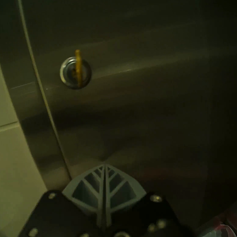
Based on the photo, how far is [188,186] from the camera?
0.19 metres

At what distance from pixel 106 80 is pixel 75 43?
3.8 centimetres

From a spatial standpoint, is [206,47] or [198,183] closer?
[206,47]

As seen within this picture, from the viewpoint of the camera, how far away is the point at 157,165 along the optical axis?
0.17 m

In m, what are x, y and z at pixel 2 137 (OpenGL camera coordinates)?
(-0.106, -0.017, -0.119)

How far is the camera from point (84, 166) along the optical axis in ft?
0.46

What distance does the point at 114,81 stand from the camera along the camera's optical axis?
130mm

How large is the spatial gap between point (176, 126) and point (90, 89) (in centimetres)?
9.8

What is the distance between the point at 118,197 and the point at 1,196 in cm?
14.0

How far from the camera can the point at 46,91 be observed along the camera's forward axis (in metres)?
0.12

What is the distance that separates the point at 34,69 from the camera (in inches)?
4.27

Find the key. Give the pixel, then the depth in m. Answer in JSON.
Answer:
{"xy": [77, 67], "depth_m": 0.117}

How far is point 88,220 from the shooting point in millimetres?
58

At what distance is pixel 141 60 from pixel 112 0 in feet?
0.18

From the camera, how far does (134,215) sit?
0.201 ft

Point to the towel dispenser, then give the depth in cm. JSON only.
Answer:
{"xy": [162, 81], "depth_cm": 14.3}

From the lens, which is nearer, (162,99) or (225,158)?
(162,99)

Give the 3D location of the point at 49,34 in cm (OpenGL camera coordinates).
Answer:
(-5.3, 6.7, -10.6)
